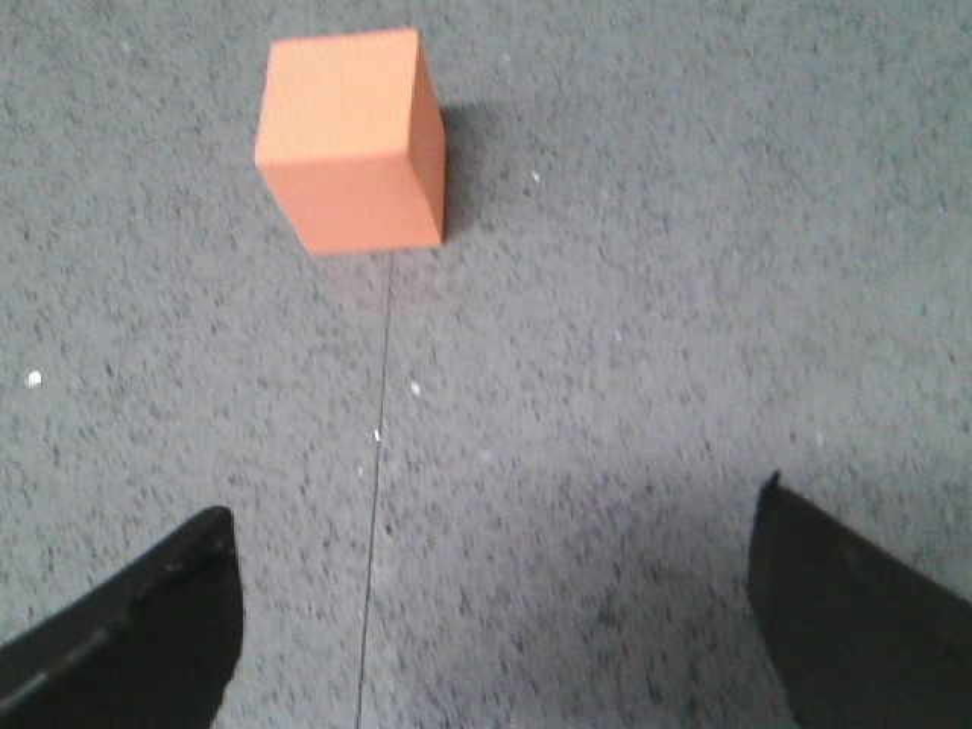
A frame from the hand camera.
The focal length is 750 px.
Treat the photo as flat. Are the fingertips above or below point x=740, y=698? Above
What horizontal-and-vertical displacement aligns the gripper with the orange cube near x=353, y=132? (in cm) Left by 5.2 centimeters, then up by 4.7 centimeters
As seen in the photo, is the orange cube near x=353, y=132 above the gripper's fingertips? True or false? True
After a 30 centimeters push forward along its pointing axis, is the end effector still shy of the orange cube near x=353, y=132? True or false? False
